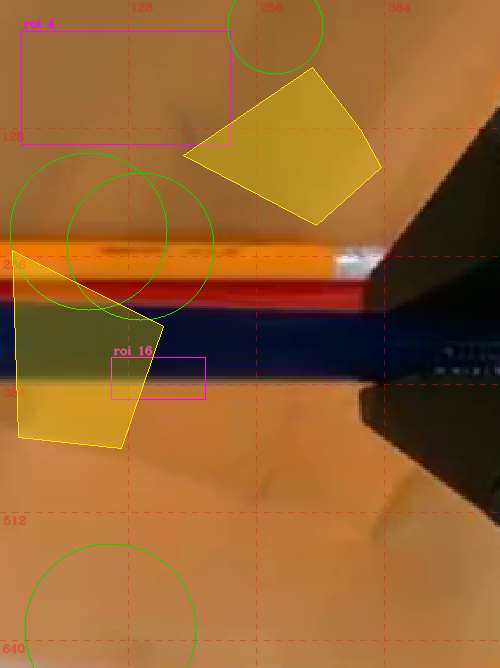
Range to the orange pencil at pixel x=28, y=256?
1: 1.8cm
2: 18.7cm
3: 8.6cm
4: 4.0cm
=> 2
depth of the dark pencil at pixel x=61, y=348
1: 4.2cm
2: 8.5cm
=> 2
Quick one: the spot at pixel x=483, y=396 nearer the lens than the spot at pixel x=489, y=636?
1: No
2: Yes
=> 2
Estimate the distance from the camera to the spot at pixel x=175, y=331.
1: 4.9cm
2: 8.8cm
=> 2
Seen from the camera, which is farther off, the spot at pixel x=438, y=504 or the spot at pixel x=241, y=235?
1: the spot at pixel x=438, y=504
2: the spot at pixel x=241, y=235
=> 1
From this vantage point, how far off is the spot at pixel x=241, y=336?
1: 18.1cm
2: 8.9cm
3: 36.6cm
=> 2
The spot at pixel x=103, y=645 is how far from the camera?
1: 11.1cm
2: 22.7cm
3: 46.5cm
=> 2
